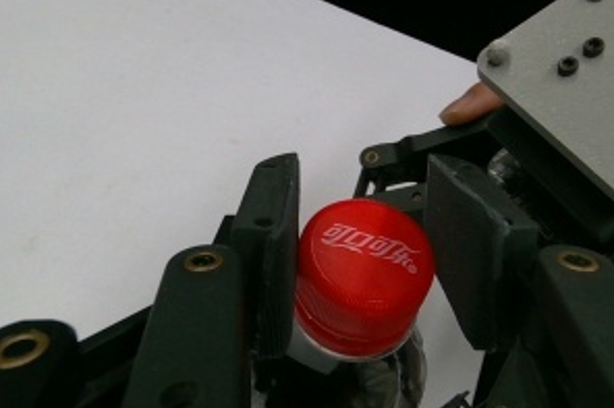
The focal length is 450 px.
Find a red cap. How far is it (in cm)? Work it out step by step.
Location: (366, 266)
Opposite edges: (360, 360), (370, 200)
Size in the image = √((370 − 360)² + (360 − 200)²) = 160 px
Physical size ≈ 3.9 cm
Distance from the camera = focal length × physical size ÷ size in the image = 450 × 3.9 ÷ 160 = 11.0 cm
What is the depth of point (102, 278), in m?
0.267
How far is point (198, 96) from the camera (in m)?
0.376
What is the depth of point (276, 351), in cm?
8.6
